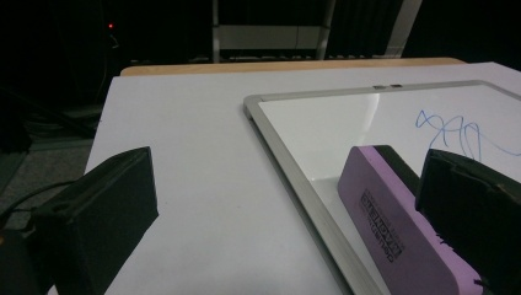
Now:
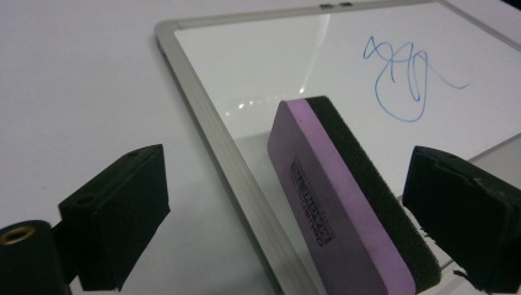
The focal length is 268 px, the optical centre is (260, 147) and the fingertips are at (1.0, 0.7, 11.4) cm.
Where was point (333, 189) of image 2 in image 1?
[401, 206]
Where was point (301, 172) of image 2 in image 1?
[371, 200]
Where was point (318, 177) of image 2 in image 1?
[388, 200]
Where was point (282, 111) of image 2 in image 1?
[353, 153]
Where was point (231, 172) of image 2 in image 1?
[308, 204]
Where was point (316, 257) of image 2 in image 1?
[386, 274]
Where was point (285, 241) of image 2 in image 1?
[357, 260]
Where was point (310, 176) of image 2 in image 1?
[379, 201]
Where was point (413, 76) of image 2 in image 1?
[466, 143]
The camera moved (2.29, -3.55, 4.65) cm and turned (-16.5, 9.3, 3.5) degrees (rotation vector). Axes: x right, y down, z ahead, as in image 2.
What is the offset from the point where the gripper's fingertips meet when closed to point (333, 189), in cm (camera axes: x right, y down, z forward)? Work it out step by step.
Same point in image 1: (401, 206)
Lens distortion: small
Corrected for the turn = (401, 206) rotated by (16.5, -9.3, -3.5) degrees = (348, 120)
Shift in y = 120 - 189 = -69 px
Pixels from centre = 120 - 147 = -27 px
Depth = (focal length × move down - pixels from centre × move ahead) / shift = (268 × (-3.55) - (-27) × 4.65) / (-69) = (-951.4 - (-125.55)) / (-69) = -825.85 / (-69) = 12.0 cm
Right of the camera = (x - centre x) × depth / focal length = (333 - 260) × 12.0 / 268 = 3.3 cm
Down from the camera = (y - centre y) × depth / focal length = (189 - 147) × 12.0 / 268 = 1.9 cm
Offset = (right, down, depth) - fingertips = (3.3, 1.9, 12.0) - (1.0, 0.7, 11.4) = (2.3, 1.2, 0.6) cm
If I closed now, would that point be between the fingertips? maybe
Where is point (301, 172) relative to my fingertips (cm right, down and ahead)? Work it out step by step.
Same point in image 1: (371, 200)
Lens distortion: small
Corrected for the turn = (371, 200) rotated by (16.5, -9.3, -3.5) degrees = (322, 116)
Shift in y = 116 - 172 = -56 px
Pixels from centre = 116 - 147 = -31 px
Depth = (focal length × move down - pixels from centre × move ahead) / shift = (268 × (-3.55) - (-31) × 4.65) / (-56) = (-951.4 - (-144.15)) / (-56) = -807.25 / (-56) = 14.4 cm
Right of the camera = (x - centre x) × depth / focal length = (301 - 260) × 14.4 / 268 = 2.2 cm
Down from the camera = (y - centre y) × depth / focal length = (172 - 147) × 14.4 / 268 = 1.3 cm
Offset = (right, down, depth) - fingertips = (2.2, 1.3, 14.4) - (1.0, 0.7, 11.4) = (1.2, 0.6, 3.0) cm
If I closed now, would that point be between the fingertips? no
